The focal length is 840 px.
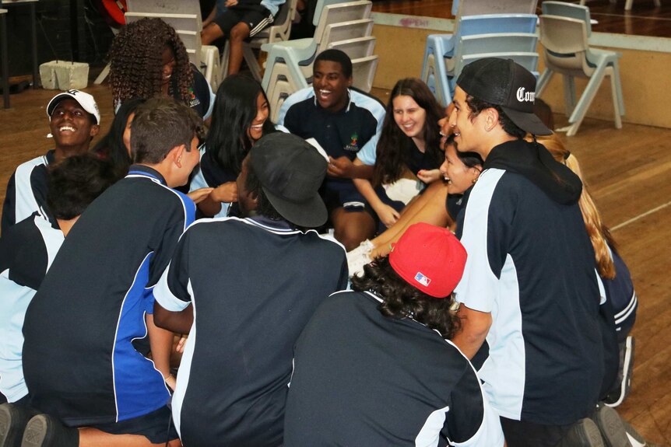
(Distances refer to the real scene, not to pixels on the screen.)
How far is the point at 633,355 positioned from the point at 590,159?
3.40 meters

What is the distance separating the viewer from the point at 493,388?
2.18m

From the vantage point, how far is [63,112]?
330 cm

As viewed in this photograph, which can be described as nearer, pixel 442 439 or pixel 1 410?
pixel 442 439

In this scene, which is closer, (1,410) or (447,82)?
(1,410)

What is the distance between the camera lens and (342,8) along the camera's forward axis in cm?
589

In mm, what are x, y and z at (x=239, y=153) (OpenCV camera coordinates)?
(-404, -295, 3539)

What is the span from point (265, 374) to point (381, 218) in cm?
207

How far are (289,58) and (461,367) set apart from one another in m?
4.36

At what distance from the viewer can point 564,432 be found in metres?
2.19

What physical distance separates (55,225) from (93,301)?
0.41m

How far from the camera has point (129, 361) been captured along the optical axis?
2.24m

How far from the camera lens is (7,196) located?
2.98 meters

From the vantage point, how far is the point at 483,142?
2.18 m

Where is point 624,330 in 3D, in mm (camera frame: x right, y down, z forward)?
(915, 337, 2662)

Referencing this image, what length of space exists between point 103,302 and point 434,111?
2.04 metres

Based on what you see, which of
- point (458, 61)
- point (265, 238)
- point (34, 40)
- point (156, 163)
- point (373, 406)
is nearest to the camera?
point (373, 406)

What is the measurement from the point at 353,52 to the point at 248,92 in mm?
2638

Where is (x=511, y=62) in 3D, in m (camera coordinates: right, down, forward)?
(0.46, -0.42, 2.18)

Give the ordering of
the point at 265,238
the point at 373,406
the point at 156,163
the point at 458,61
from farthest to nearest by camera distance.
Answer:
the point at 458,61 → the point at 156,163 → the point at 265,238 → the point at 373,406

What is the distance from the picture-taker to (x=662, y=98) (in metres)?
6.99

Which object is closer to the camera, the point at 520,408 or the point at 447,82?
the point at 520,408

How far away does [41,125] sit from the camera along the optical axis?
6.39 meters
